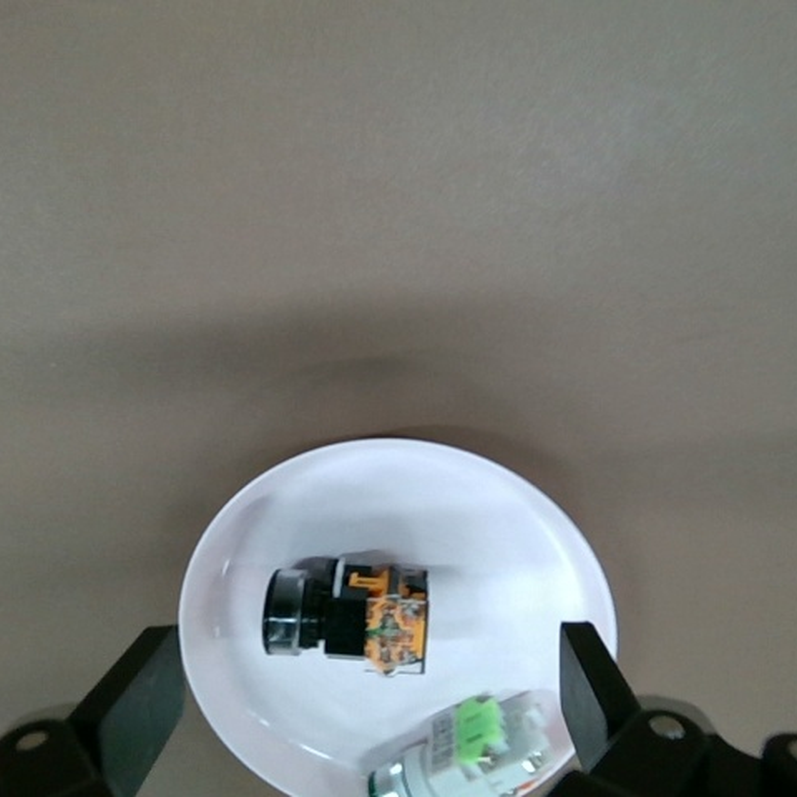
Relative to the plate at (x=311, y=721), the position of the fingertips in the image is higher.
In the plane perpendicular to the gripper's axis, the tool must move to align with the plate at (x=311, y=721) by 1 in to the left and 4 in down.
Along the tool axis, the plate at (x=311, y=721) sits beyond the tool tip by 5 in.
